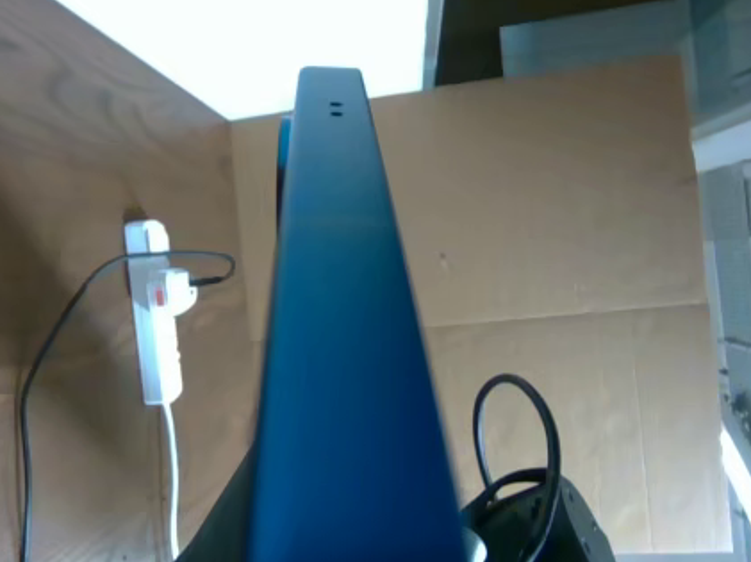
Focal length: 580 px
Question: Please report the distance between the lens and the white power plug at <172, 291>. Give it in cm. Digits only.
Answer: 63.4

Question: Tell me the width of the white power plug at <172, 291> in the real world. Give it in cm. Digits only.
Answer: 5.5

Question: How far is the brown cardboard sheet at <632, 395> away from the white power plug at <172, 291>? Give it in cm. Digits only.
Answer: 77.6

